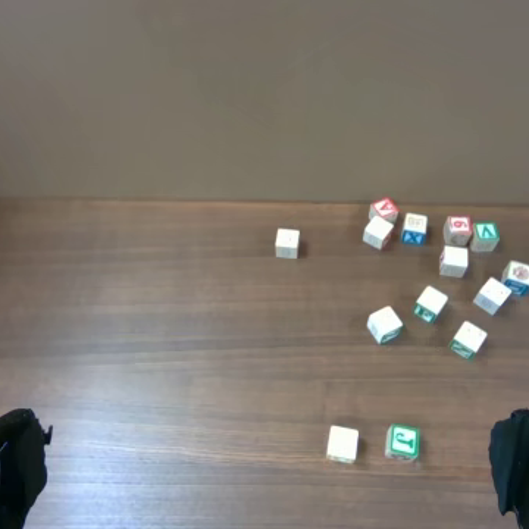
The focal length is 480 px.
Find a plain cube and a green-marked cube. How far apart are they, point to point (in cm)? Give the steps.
Plain cube: at (343, 443), depth: about 51.5 cm
Green-marked cube: at (401, 440), depth: about 51.4 cm
Gap in the image plane: about 6.4 cm
Depth gap = 51.5 - 51.4 = 0.1 cm
Straight-line distance = sqrt(gap in the image plane^2 + depth gap^2) = sqrt(6.4^2 + 0.1^2) = 6.4 cm
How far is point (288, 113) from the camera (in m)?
0.603
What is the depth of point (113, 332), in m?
0.633
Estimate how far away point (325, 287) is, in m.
0.656
